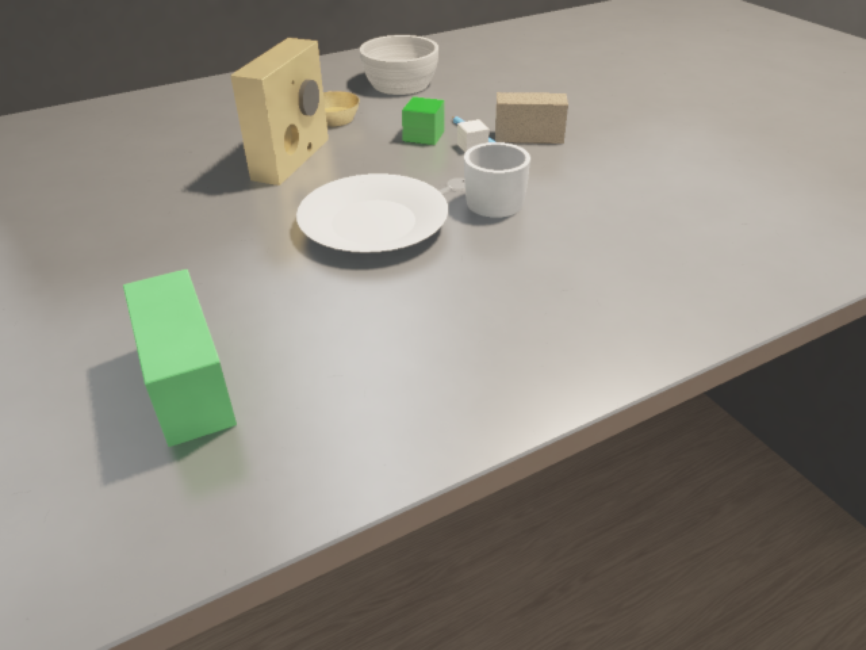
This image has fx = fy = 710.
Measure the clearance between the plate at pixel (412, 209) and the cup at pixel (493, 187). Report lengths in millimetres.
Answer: 26
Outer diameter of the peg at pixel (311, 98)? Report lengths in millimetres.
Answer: 41
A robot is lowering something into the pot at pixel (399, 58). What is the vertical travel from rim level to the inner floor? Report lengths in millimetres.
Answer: 50
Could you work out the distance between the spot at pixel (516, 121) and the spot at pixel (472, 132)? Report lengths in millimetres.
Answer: 61
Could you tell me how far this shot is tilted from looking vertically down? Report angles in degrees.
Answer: 50
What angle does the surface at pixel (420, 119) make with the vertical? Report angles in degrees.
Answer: 1
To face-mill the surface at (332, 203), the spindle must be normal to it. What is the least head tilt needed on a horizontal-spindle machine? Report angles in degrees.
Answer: 65
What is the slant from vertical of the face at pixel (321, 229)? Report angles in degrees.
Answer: 67
